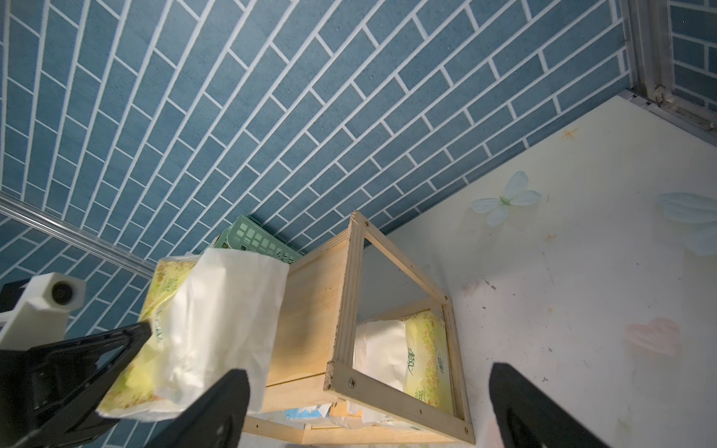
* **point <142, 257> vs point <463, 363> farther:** point <142, 257>
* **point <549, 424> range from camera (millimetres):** 65
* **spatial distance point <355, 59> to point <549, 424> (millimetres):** 470
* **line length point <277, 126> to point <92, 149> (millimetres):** 419
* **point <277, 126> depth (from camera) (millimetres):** 491
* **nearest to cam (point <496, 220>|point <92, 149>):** point <496, 220>
